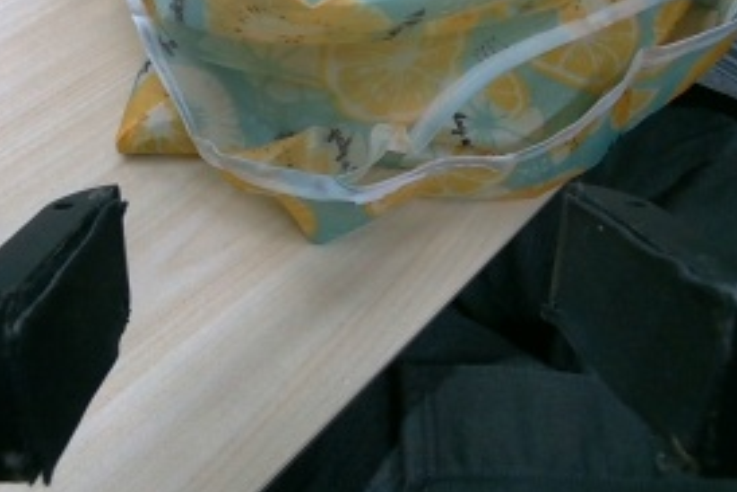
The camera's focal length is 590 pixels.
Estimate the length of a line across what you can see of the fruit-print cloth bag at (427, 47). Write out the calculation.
Physical size ≈ 20.7 cm
Endpoints: (146, 47), (727, 47)
Size in the image = 727 - 146 = 581 px
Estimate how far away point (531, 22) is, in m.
0.191
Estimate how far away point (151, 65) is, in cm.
20.8
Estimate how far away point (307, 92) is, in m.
0.185
